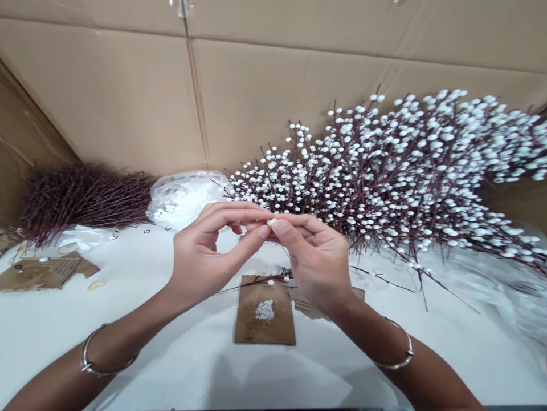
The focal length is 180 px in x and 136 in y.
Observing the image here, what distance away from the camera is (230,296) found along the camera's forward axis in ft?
1.047

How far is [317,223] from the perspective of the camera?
0.183m

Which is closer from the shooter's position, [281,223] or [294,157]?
[281,223]

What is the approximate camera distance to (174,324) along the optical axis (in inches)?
10.75

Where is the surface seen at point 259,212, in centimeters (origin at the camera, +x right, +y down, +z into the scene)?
(-1.3, 0.9, 15.8)

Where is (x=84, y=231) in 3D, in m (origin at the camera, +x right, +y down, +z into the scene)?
(-0.445, 0.082, 0.385)

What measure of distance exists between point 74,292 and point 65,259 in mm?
97

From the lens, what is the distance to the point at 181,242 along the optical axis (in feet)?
0.450

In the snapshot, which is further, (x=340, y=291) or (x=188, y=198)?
(x=188, y=198)

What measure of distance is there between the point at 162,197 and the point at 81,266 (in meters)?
0.242

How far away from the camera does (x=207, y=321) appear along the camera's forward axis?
0.914 feet

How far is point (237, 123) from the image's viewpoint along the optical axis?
0.426m

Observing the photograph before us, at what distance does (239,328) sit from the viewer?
279 millimetres

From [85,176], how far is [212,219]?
0.503m

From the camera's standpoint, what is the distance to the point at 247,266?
38.2 cm

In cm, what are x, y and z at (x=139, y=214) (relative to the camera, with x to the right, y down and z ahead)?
(-35.4, 3.0, 44.5)

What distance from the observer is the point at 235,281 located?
0.345m

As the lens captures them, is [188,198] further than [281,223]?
Yes

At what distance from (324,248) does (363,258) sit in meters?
0.339

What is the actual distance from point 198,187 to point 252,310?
379 mm

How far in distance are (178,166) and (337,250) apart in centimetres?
51.6
